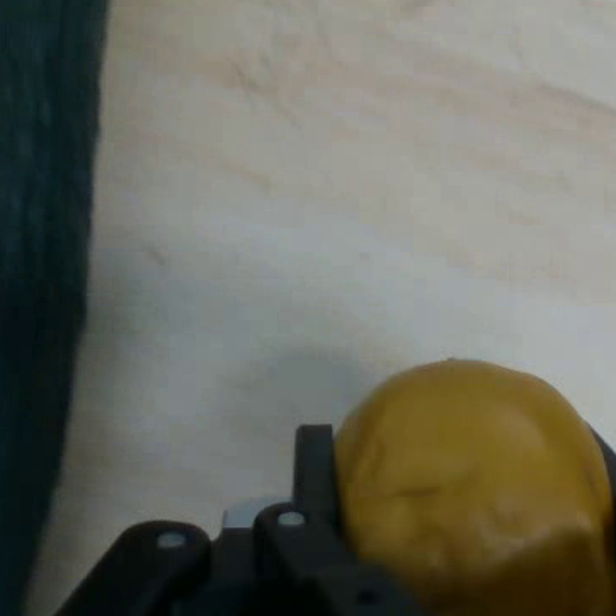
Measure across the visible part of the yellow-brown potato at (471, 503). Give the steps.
Actual span ≈ 4.1 cm
Edges: (343, 521), (610, 485)
Span in the image = √((610 − 343)² + (521 − 485)²) = 269 px
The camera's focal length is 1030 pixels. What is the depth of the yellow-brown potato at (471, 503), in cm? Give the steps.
Depth = focal length × actual span ÷ span in the image = 1030 × 4.1 ÷ 269 = 15.7 cm
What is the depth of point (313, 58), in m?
0.246
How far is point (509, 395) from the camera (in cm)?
16.3
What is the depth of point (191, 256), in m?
0.242
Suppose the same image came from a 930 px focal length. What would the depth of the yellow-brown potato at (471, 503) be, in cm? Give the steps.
Depth = focal length × actual span ÷ span in the image = 930 × 4.1 ÷ 269 = 14.2 cm
